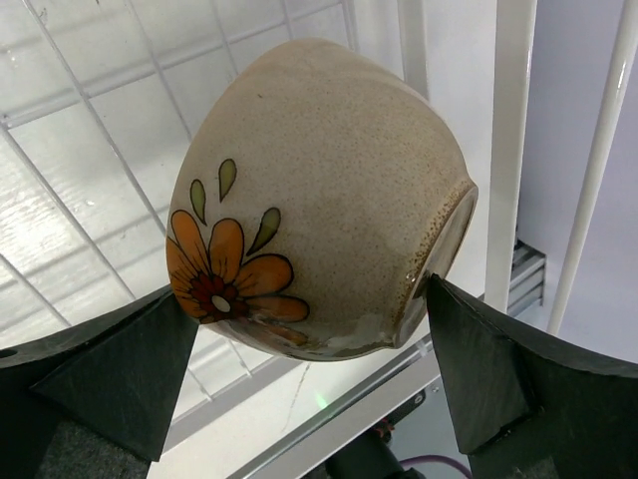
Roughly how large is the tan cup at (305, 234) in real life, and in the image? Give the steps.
Actual size ≈ 8.9 cm
Endpoints: (251, 344), (387, 72)
Apparent size = √((387 − 251)² + (344 − 72)²) = 304 px
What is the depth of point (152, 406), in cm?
10.9
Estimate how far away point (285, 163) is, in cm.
9.9
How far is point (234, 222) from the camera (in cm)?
10.0
